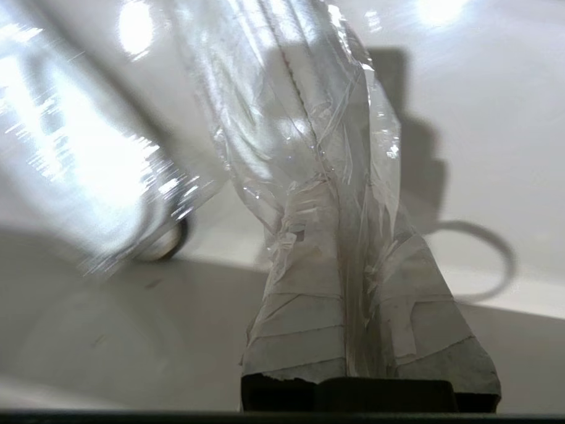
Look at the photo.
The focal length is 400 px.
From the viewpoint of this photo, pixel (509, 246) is 27 cm away.
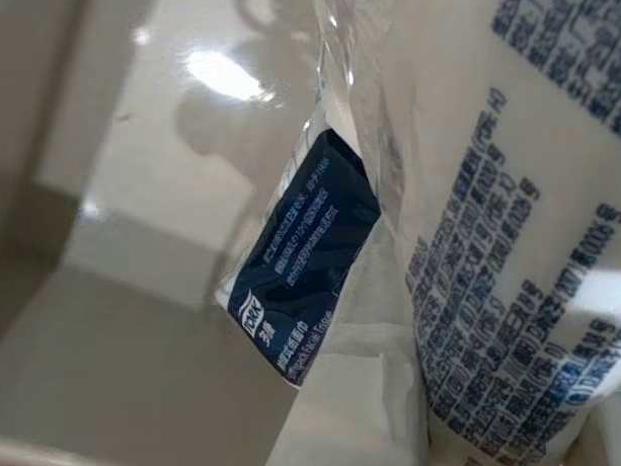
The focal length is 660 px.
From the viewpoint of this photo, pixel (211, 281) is 52 cm away.
